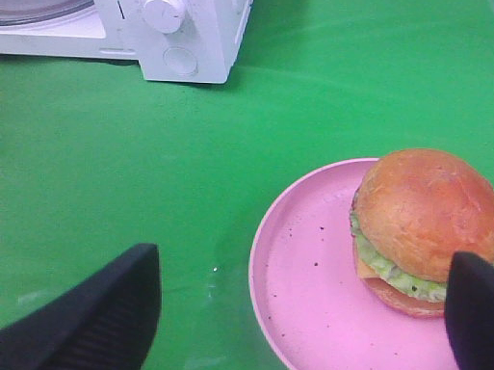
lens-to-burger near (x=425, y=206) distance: 31.9 cm
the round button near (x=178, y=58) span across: 3.3 cm
